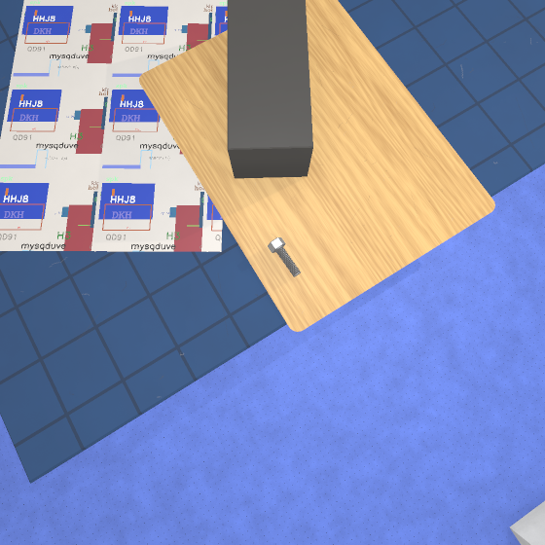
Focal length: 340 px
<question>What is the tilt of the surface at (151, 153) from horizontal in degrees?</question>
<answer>0 degrees</answer>
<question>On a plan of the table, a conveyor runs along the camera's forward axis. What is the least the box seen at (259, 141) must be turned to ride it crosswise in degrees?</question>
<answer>88 degrees</answer>
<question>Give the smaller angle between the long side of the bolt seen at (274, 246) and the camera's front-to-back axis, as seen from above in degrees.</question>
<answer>34 degrees</answer>
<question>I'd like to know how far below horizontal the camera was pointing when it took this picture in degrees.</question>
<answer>79 degrees</answer>
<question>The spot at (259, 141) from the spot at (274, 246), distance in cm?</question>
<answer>8.3 cm</answer>
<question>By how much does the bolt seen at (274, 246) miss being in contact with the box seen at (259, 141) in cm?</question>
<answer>5.8 cm</answer>
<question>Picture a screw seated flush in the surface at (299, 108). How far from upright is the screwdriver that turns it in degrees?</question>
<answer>0 degrees</answer>
